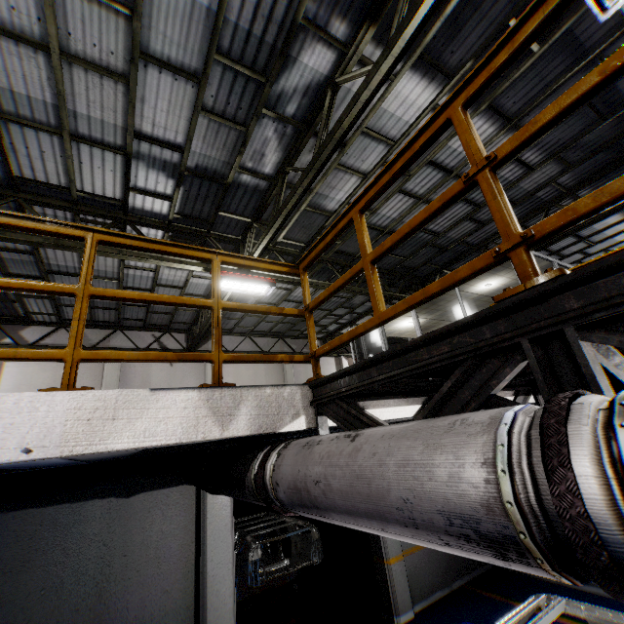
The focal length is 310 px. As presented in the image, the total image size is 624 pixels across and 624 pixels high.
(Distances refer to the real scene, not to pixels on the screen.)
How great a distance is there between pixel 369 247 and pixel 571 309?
4.85 ft

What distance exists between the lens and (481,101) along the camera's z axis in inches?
233

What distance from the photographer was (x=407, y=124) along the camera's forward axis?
6.16 metres

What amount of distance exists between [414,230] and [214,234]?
23.9ft

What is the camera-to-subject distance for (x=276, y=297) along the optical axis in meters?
12.7

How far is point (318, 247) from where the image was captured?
3.15 m

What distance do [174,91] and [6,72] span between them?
7.48 feet

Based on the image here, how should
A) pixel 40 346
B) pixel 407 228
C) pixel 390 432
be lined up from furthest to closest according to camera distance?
pixel 40 346 → pixel 407 228 → pixel 390 432

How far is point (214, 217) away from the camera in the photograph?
7.82m

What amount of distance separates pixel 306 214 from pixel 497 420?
7805mm

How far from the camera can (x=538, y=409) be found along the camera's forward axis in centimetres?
98

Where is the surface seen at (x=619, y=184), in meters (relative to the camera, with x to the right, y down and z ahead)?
(1.20, -0.50, 1.21)

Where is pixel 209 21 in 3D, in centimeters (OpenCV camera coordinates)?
(-142, -401, 431)

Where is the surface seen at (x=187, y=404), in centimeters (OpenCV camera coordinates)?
(-94, 70, 236)

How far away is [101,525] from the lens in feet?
15.7

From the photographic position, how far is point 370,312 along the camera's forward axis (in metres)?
15.2

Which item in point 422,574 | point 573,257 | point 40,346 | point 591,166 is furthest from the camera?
point 573,257

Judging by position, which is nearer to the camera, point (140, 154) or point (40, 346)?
point (140, 154)

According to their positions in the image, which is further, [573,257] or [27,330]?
[573,257]

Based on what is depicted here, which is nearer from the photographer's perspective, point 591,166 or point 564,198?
point 591,166

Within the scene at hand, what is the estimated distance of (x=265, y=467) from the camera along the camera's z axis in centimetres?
233

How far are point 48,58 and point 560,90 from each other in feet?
28.3

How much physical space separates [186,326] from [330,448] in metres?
13.8
